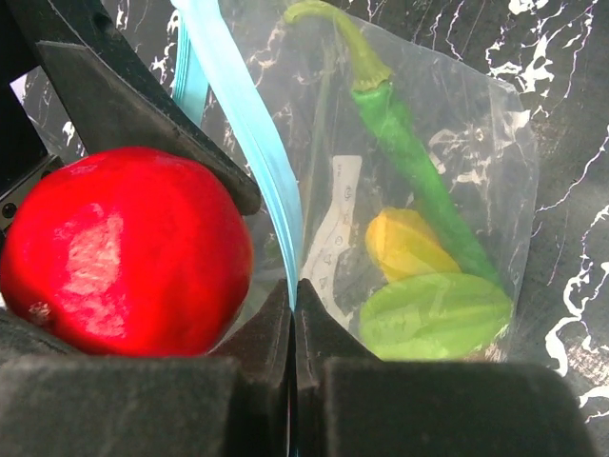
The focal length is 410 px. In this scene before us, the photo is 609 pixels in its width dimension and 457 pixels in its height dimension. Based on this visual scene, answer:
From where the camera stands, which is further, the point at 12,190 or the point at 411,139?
the point at 411,139

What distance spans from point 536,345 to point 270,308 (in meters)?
0.286

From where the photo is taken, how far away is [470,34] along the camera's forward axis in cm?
31.9

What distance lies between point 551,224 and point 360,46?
0.685 ft

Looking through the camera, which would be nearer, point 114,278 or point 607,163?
point 114,278

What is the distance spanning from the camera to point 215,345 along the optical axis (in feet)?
0.404

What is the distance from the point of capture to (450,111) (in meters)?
0.329

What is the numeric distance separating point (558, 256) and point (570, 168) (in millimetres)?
64

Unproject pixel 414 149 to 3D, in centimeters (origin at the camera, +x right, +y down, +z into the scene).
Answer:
(9.2, -6.6, 34.6)

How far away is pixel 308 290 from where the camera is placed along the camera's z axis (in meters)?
0.129

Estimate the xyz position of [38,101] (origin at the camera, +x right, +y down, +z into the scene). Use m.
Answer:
(-0.380, -0.181, 0.579)

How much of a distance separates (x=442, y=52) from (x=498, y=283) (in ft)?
0.611

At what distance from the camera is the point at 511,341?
1.062 feet

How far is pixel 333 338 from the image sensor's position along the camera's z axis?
9.0 centimetres

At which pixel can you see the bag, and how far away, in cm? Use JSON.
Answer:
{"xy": [484, 143], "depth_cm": 32.0}

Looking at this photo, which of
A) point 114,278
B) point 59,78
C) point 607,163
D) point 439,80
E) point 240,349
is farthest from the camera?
point 439,80

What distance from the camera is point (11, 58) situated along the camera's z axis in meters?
0.134

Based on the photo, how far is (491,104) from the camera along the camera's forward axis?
0.316 metres
